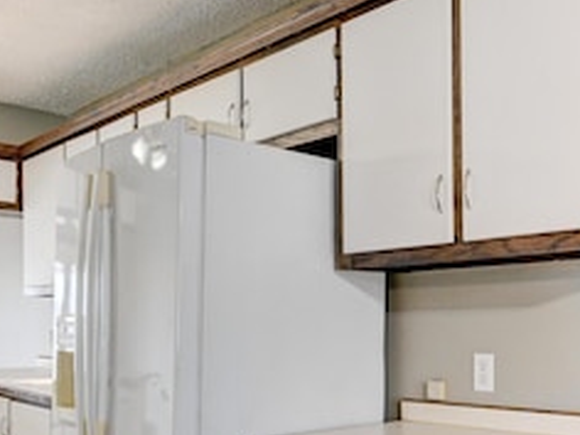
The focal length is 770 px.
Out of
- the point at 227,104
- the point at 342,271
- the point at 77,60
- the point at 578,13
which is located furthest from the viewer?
the point at 77,60

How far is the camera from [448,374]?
7.87 ft

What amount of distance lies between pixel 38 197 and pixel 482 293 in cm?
291

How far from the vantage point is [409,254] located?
2164 millimetres

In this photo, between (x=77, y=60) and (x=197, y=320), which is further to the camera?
(x=77, y=60)

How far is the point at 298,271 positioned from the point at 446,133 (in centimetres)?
59

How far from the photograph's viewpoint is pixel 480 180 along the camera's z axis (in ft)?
6.55

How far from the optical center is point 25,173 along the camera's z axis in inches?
182

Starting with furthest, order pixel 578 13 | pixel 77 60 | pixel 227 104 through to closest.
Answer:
pixel 77 60 > pixel 227 104 > pixel 578 13

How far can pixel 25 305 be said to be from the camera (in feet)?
16.2

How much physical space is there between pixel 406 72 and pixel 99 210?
98 cm

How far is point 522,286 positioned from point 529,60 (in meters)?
0.67

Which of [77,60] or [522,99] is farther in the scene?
[77,60]

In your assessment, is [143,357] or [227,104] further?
[227,104]

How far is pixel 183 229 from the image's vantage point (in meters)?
2.06

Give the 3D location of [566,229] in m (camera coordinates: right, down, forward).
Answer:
(0.65, 0.03, 1.79)

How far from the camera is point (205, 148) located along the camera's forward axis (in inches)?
83.8

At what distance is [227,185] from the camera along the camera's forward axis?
2.16 m

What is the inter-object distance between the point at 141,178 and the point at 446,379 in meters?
1.12

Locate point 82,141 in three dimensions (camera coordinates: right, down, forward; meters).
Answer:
(-1.04, -0.36, 4.03)

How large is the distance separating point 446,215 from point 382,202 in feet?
0.74

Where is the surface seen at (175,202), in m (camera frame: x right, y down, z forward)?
(-0.30, -0.03, 2.08)

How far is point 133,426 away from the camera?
2110mm
